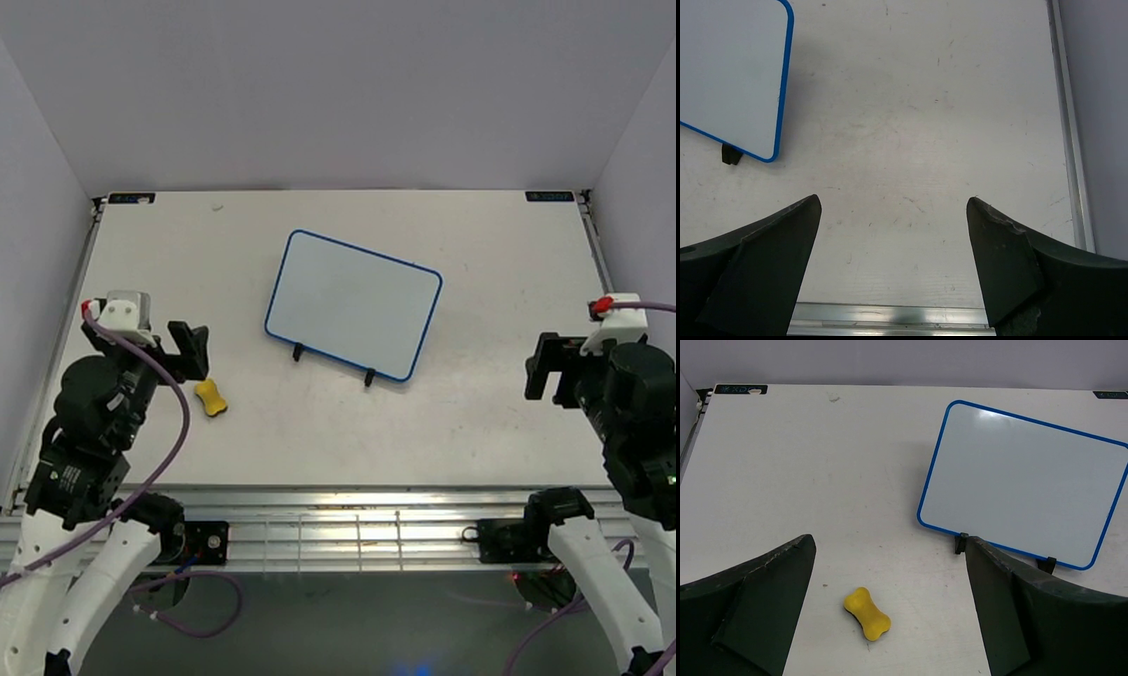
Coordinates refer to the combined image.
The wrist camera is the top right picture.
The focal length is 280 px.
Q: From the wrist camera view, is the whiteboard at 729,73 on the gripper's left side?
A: Yes
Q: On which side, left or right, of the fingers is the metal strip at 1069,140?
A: Right
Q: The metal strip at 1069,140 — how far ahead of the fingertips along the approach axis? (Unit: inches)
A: 8.7 in
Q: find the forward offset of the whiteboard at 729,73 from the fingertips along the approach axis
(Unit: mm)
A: 235 mm
